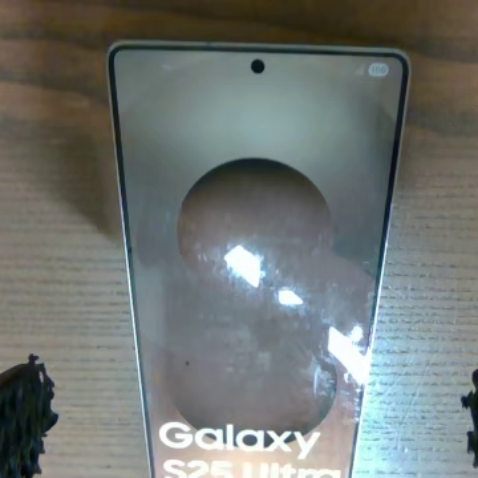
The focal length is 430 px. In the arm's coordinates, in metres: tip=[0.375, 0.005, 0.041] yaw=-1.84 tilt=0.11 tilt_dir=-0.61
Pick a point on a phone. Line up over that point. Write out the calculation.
Phone: pixel (256, 252)
Where the gripper would land: (262, 302)
Gap right in the picture ≈ -0.001 m
Gap up in the picture ≈ 0.016 m
Picture right, in the arm's axes = (cos(yaw), sin(yaw)) = (cos(-1.84), sin(-1.84)) = (-0.266, -0.964)
Picture up, in the arm's axes = (-sin(yaw), cos(yaw)) = (0.964, -0.266)
Move = gap right × picture right + gap up × picture up = -0.001 × (-0.266, -0.964) + 0.016 × (0.964, -0.266) = (0.016, -0.003) m
New position = tip + move = (0.375, 0.005) + (0.016, -0.003) = (0.391, 0.002) m
Distance to move = √(0.016² + (-0.003)²) = 0.016 m
Lined up before the move (within 0.02 m)? 0.016 < 0.02, so yes
